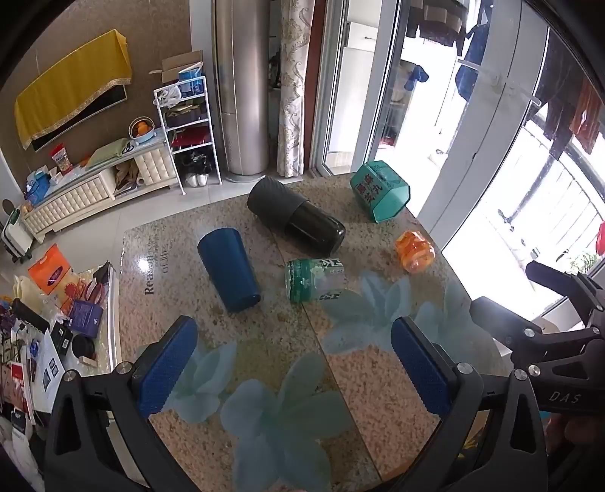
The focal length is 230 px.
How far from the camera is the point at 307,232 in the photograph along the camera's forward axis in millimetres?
380

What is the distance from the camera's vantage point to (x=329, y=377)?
0.298 metres

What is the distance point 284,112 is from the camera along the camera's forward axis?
1.315 m

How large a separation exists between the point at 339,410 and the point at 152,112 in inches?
80.00

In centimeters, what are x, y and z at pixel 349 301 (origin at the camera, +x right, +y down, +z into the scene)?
(8.5, 8.2, 37.1)

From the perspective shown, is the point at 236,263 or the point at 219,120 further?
the point at 219,120

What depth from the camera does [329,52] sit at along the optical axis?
3.411 ft

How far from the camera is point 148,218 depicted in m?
1.456

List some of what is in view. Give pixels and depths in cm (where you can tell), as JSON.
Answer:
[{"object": "large black cylinder", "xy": [297, 220], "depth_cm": 38.2}, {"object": "green-labelled clear cup", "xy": [315, 279]}, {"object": "dark blue cup", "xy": [228, 267], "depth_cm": 32.4}, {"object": "speckled table", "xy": [265, 341], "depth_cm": 32.6}, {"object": "teal hexagonal box", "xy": [380, 196], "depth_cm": 41.2}, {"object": "orange jar", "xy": [414, 251], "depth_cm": 36.5}]

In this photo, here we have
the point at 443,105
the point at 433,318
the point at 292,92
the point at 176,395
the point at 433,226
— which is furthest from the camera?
the point at 443,105

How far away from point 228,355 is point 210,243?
0.170 m

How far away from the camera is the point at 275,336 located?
331 millimetres

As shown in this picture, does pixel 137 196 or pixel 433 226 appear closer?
pixel 433 226

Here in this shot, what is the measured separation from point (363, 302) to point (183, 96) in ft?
4.877

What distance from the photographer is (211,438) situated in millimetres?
230

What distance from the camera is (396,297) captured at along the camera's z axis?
0.378 meters

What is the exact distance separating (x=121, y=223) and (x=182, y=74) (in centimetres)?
116.8

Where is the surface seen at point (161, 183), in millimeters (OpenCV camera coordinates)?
(-1062, -530, 1535)
